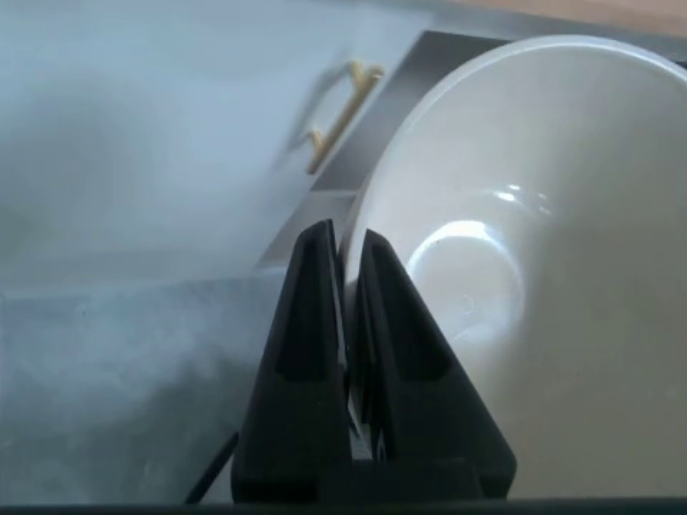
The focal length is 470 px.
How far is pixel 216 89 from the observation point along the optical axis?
1.106 ft

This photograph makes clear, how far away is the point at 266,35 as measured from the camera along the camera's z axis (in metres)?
0.299

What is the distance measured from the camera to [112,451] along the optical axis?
76.1 cm

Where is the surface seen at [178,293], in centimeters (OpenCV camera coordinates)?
(-32.0, 7.1, 88.0)

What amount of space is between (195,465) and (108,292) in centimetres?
35.1

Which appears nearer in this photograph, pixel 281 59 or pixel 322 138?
pixel 281 59

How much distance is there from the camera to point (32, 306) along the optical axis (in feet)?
2.509

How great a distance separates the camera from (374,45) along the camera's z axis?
34.0cm

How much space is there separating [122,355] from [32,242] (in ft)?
1.176

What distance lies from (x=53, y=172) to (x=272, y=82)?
20.8 cm

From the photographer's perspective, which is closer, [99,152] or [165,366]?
[99,152]

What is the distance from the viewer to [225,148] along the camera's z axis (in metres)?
0.420

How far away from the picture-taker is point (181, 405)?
0.827 metres

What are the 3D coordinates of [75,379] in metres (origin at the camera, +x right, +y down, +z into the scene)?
(-0.462, 0.211, 0.764)

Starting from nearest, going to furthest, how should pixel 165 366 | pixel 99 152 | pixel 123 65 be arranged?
pixel 123 65
pixel 99 152
pixel 165 366

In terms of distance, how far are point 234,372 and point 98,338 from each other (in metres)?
0.254

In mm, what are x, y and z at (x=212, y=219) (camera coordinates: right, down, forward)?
(-165, -47, 578)

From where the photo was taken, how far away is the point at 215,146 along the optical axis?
413 millimetres

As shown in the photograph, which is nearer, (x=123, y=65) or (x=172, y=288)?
(x=123, y=65)

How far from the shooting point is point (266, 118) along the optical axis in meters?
0.392

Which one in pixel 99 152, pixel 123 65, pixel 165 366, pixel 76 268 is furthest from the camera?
pixel 165 366

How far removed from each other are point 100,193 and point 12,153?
102 mm

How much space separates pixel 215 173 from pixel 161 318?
486mm
